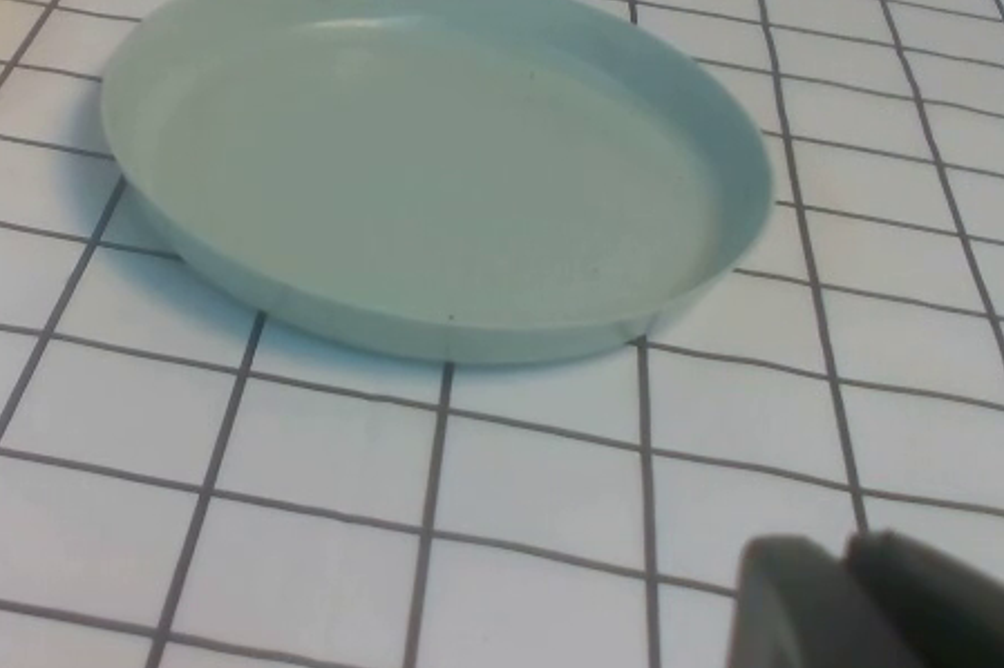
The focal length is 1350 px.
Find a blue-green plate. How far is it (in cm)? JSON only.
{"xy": [434, 161], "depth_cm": 40.7}
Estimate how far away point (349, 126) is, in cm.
41.7
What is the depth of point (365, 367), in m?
0.34
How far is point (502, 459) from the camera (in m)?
0.32
